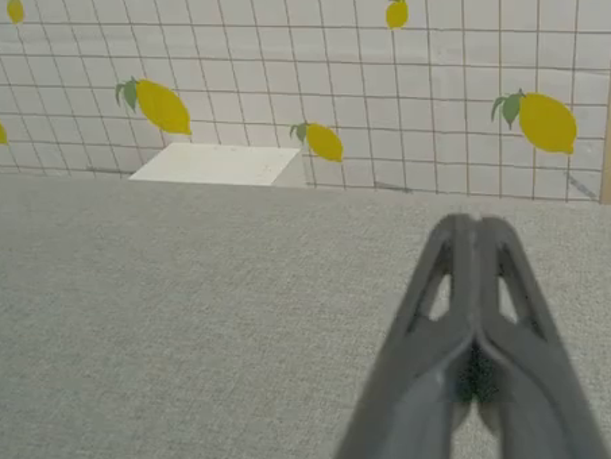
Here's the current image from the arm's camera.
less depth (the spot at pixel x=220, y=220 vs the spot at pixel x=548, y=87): the spot at pixel x=220, y=220
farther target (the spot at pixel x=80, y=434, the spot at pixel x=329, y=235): the spot at pixel x=329, y=235
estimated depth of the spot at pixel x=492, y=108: 0.881 meters
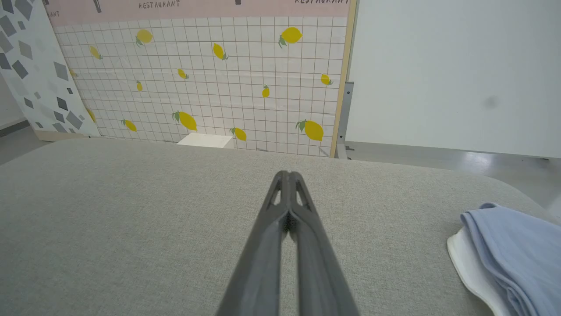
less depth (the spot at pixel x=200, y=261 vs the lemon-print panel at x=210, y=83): the spot at pixel x=200, y=261
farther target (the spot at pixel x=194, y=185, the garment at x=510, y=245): the spot at pixel x=194, y=185
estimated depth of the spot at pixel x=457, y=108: 0.915 meters
